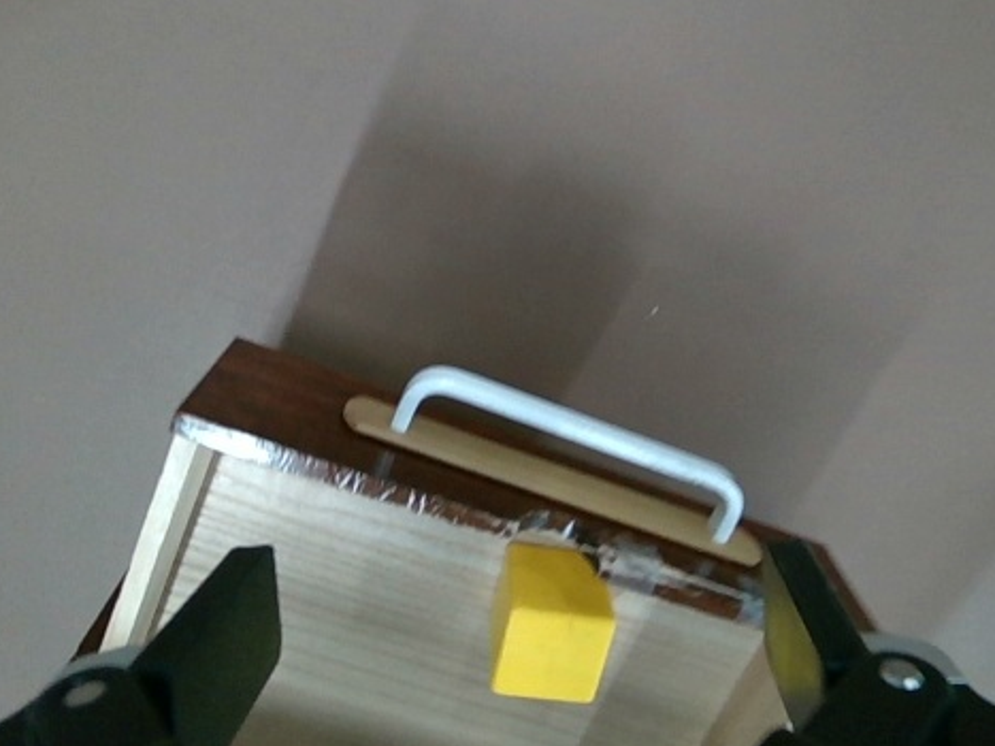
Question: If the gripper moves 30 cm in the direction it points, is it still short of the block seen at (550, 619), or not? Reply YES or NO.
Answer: NO

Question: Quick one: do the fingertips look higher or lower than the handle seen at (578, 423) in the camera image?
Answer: lower

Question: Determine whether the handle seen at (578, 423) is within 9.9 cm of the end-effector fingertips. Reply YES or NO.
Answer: NO

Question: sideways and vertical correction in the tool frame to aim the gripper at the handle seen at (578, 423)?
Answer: 1.3 cm right; 3.4 cm down

